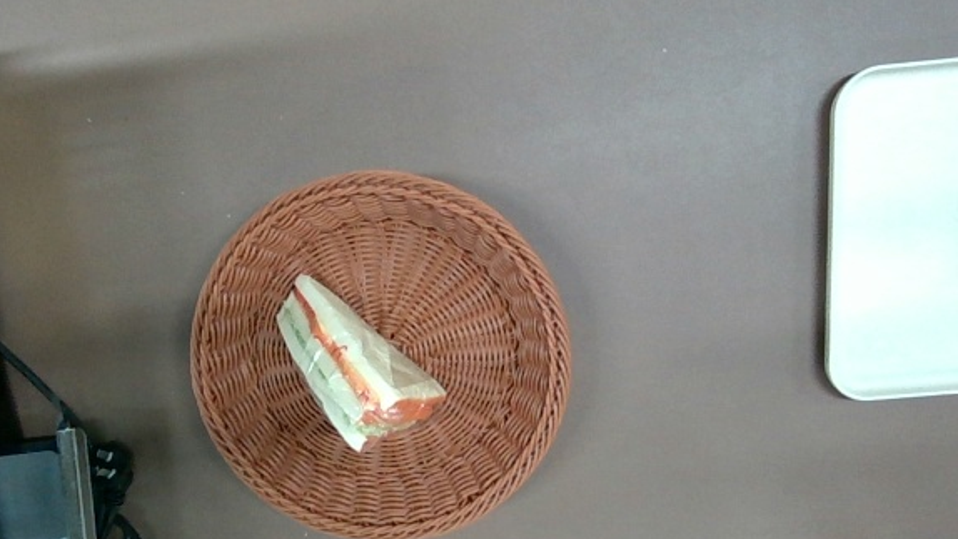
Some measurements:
What's the actual width across the basket in millimeters? Format: JSON
Answer: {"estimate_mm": 291}
At what distance from the camera does the basket appear in millimeters? Format: JSON
Answer: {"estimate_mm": 519}
